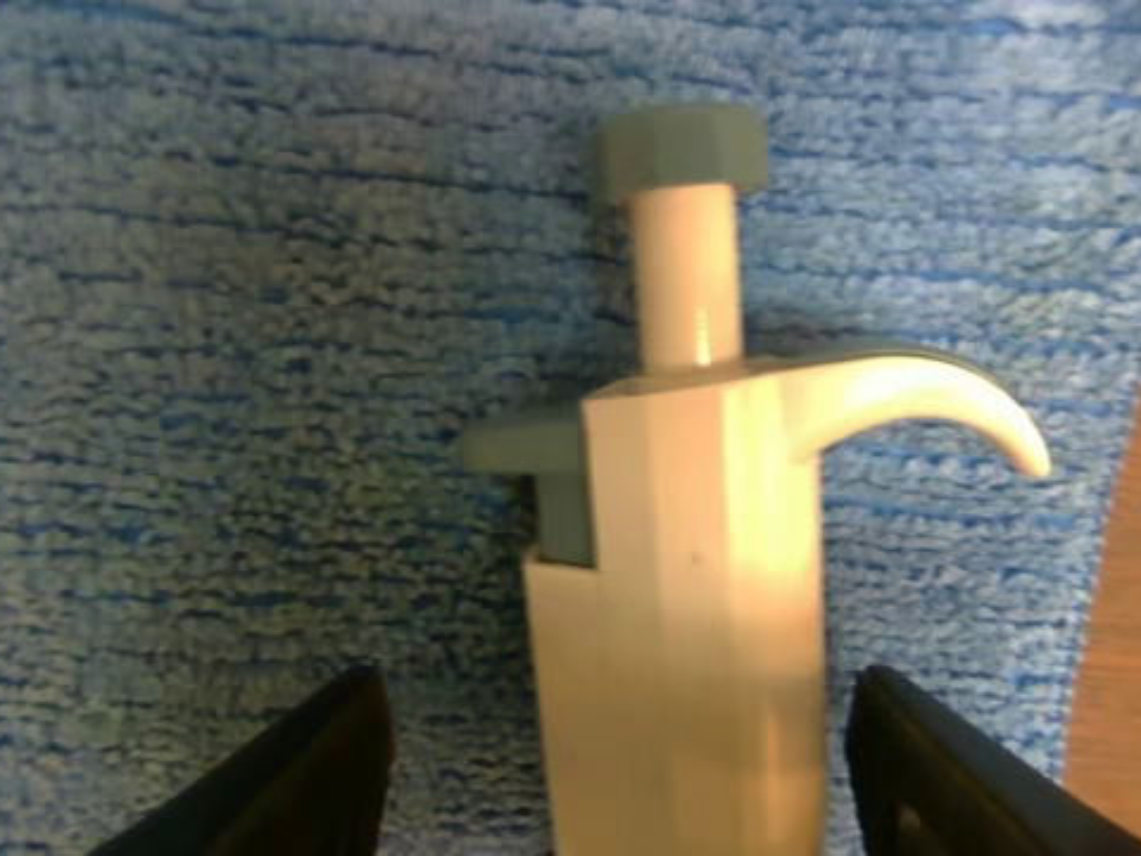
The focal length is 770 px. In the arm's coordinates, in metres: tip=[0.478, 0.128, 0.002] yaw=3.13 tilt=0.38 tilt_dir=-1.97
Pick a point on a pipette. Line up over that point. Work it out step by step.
Pipette: pixel (676, 619)
Where the gripper would land: (601, 716)
Offset right in the image ≈ 0.007 m
Offset up in the image ≈ 0.019 m
Image right, in the arm's axes = (cos(yaw), sin(yaw)) = (cos(3.13), sin(3.13)) = (-1.000, 0.012)
Image up, in the arm's axes = (-sin(yaw), cos(yaw)) = (-0.012, -1.000)
Move = offset right * image right + offset up * image up = 0.007 * (-1.000, 0.012) + 0.019 * (-0.012, -1.000) = (-0.007, -0.019) m
Goal = tip + move = (0.478, 0.128) + (-0.007, -0.019) = (0.471, 0.109) m
Distance to move = sqrt((-0.007)^2 + (-0.019)^2) = 0.02025 m
Lined up before moving (within 0.02 m)? 0.02025 >= 0.02, so no
